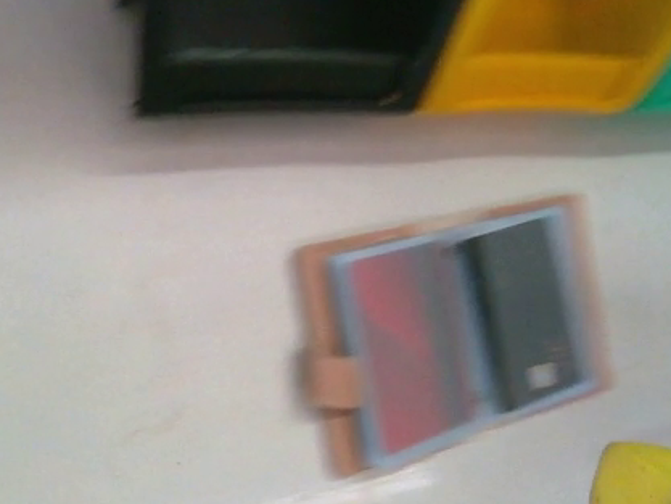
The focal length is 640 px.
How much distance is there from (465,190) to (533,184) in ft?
0.137

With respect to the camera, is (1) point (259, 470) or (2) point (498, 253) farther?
(2) point (498, 253)

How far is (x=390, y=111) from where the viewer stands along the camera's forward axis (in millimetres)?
268

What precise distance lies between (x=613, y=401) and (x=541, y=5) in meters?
0.212

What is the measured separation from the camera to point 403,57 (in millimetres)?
251

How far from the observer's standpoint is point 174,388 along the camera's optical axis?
25.5 cm

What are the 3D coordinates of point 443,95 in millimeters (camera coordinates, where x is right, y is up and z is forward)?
(44, 65, 269)

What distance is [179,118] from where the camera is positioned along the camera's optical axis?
25.8 cm

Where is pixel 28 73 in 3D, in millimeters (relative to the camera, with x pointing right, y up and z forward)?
(-120, 70, 233)

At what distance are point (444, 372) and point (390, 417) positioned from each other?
3.5 cm

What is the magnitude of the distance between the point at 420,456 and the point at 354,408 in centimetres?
5.0

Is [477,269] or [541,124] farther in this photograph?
[541,124]

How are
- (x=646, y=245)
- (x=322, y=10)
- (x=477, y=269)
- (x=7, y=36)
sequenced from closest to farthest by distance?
(x=7, y=36), (x=322, y=10), (x=477, y=269), (x=646, y=245)

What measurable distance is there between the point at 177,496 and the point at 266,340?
0.073m

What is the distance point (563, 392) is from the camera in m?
0.327

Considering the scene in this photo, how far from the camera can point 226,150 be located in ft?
0.875

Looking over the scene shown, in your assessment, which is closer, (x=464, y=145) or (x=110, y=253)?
(x=110, y=253)

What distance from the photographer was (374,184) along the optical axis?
0.296 m

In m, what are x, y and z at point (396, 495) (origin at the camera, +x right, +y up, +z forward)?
(0.028, -0.112, 0.298)

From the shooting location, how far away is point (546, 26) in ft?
1.109

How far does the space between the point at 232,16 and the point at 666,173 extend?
26.1cm

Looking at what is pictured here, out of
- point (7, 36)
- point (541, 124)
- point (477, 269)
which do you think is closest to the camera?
point (7, 36)

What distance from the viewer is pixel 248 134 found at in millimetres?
271
